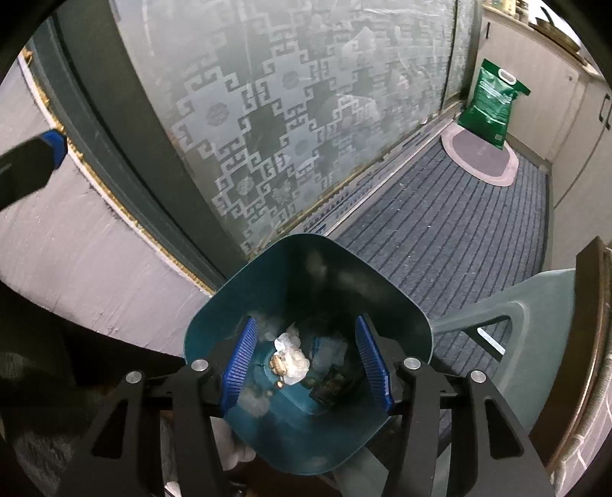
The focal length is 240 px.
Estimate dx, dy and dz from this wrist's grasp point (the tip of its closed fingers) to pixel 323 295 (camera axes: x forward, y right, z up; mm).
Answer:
(261, 30, -27)

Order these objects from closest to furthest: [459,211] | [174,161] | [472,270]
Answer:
[174,161]
[472,270]
[459,211]

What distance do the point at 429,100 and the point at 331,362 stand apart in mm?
823

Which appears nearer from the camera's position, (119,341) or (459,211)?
(119,341)

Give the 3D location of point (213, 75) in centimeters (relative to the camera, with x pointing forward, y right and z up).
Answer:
(17.4, -9.5, 18.8)

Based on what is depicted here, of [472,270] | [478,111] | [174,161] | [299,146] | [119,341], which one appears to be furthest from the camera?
[478,111]

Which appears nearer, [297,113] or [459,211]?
[297,113]

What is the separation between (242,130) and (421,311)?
0.964ft

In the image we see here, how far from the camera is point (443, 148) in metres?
0.772

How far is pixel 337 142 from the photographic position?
402mm

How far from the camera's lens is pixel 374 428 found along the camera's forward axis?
0.178 meters

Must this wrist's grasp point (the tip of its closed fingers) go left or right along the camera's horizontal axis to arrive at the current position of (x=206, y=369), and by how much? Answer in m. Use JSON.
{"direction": "left", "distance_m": 0.037}

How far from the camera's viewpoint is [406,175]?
0.704 metres

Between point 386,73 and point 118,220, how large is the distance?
516 millimetres

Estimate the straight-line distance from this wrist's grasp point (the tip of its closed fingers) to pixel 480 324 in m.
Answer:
0.205

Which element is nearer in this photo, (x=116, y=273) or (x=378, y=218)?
(x=116, y=273)

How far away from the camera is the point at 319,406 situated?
410mm

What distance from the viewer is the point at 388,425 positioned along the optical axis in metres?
0.387

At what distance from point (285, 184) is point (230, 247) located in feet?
0.456

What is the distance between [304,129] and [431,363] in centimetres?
53.0

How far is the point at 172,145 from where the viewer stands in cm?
19.6

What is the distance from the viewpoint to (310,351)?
0.462m

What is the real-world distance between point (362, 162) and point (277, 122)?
0.299 metres

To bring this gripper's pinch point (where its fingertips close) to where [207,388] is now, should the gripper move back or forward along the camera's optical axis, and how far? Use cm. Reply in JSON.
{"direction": "back", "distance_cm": 6.2}

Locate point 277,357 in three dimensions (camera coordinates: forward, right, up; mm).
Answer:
(454, -57, -207)

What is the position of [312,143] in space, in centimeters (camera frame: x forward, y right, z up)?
(35.7, 1.2, 18.9)

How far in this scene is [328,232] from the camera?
562mm
